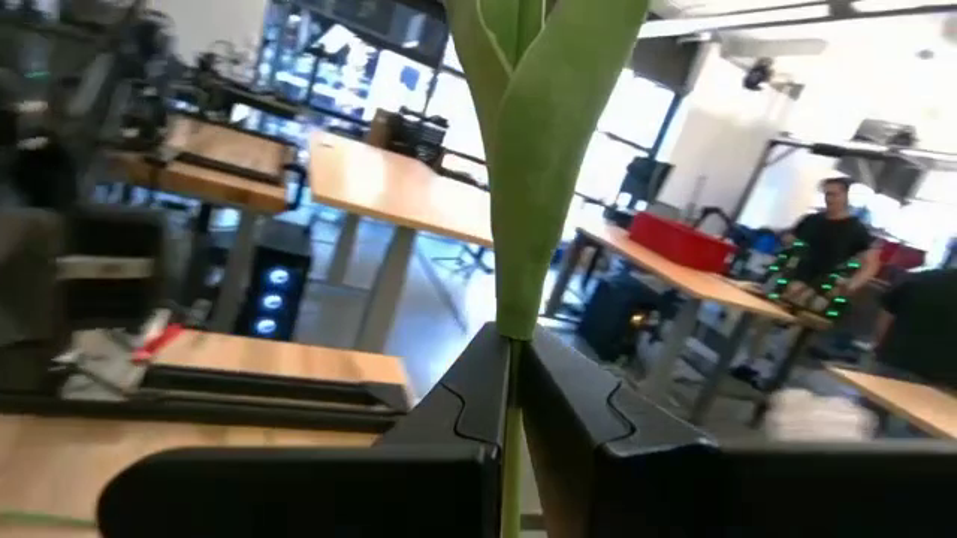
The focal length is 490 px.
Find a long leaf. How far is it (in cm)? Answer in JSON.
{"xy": [573, 60], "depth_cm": 8.6}
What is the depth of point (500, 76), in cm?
9.5
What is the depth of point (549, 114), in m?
0.087
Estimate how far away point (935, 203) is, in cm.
395.4
